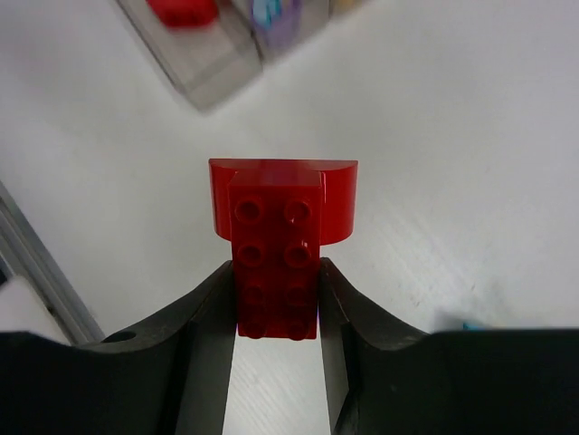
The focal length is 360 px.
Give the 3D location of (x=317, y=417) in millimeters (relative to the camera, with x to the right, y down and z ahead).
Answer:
(24, 180, 324)

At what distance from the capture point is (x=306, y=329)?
0.137 m

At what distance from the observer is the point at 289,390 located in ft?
1.073

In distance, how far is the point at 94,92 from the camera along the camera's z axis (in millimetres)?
357

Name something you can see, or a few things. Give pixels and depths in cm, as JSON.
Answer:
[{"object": "red plastic lego brick", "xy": [277, 263], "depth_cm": 13.0}, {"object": "white table", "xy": [469, 136], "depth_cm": 32.5}]

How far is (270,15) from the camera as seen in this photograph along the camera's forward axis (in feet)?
1.015

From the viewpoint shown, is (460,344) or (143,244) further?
(143,244)

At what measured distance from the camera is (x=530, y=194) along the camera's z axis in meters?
0.318

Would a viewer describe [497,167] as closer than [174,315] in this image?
No

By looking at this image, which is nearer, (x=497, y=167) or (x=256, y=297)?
(x=256, y=297)

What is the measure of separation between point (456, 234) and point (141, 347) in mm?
314

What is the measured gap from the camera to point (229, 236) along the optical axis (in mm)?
147

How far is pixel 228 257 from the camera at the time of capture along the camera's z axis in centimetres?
33.8

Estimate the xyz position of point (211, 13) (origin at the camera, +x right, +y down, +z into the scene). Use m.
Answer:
(-0.076, -0.196, 0.337)

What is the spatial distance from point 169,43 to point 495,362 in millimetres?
397

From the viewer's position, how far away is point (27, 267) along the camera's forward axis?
35.2 cm

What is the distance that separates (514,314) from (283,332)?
26.9 cm

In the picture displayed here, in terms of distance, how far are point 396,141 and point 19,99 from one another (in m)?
0.382
